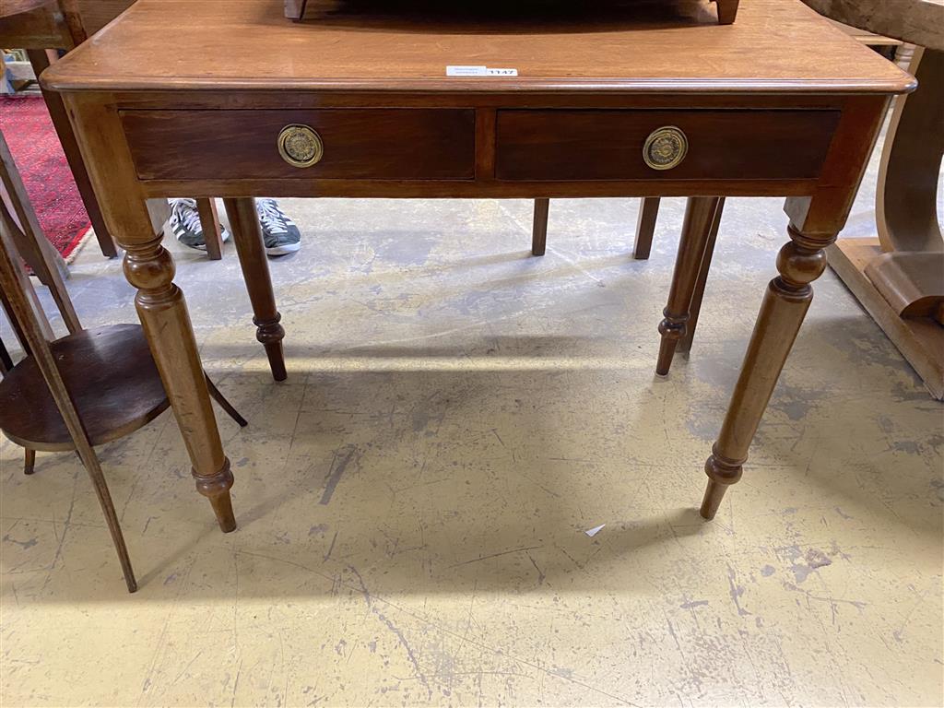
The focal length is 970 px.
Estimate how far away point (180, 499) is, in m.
1.747
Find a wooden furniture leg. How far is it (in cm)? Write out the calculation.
Position in the image: (155, 300)
Endpoints: (90, 100), (230, 529)
Size in pixels = √((230 - 90)² + (529 - 100)²) = 451 px
True size ≈ 64.0 cm
Distance = focal length × true size / size in pixels = 970 × 64.0 / 451 = 137.6 cm
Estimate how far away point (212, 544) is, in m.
1.665
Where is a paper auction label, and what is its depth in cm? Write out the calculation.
Position in the image: (478, 71)
Endpoints: (445, 71), (517, 72)
Size in pixels = √((517 - 445)² + (72 - 71)²) = 72 px
True size ≈ 9.2 cm
Distance = focal length × true size / size in pixels = 970 × 9.2 / 72 = 123.9 cm
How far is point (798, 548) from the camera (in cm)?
167.6
